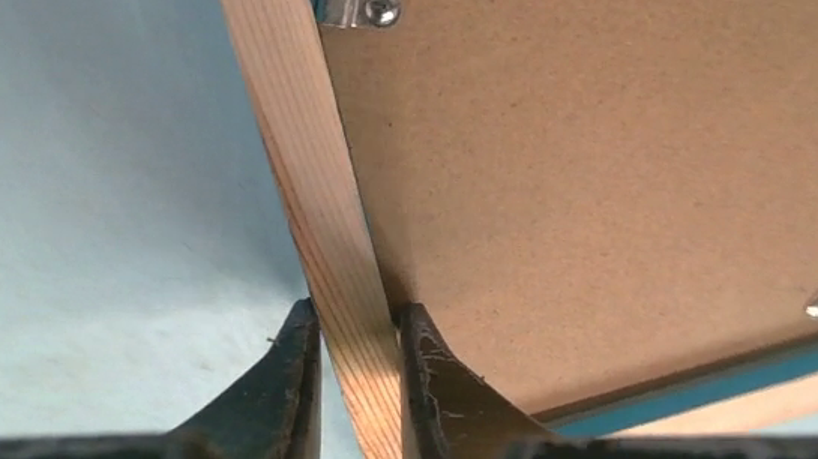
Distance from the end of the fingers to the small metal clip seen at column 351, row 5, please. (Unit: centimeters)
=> about 7 cm
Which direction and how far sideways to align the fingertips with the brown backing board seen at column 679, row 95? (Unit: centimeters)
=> 7 cm to the right
